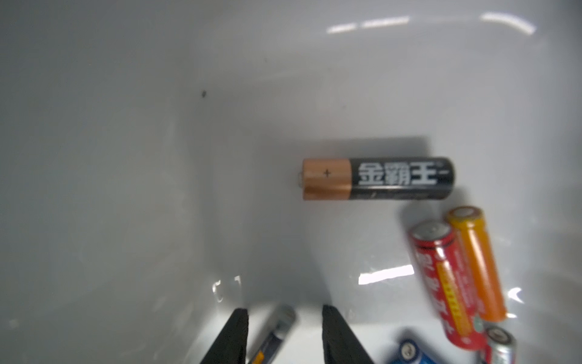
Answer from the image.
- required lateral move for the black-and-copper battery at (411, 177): right
